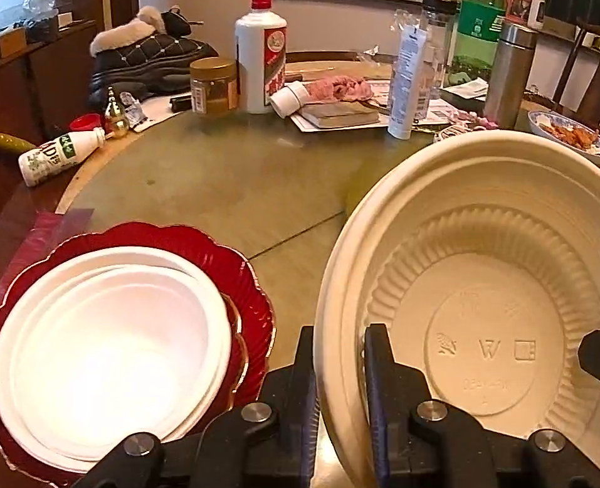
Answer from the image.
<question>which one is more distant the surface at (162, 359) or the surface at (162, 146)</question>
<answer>the surface at (162, 146)</answer>
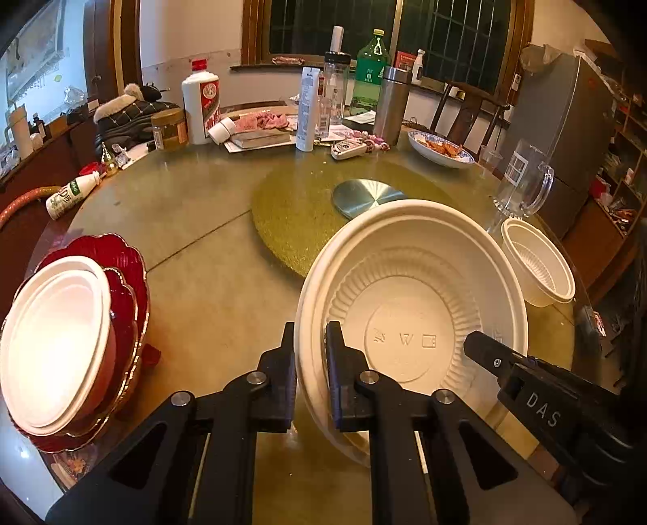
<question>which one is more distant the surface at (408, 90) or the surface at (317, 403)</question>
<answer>the surface at (408, 90)</answer>
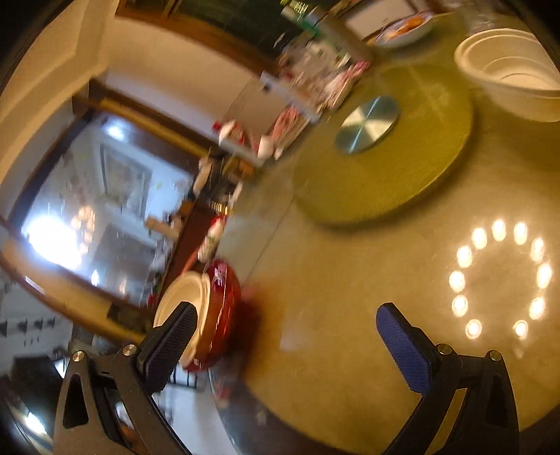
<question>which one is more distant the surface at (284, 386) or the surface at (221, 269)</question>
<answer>the surface at (221, 269)</answer>
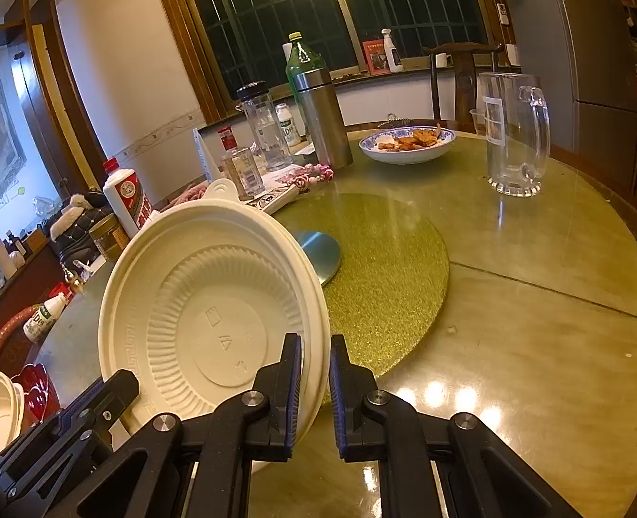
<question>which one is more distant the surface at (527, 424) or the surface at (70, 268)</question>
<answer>the surface at (70, 268)</answer>
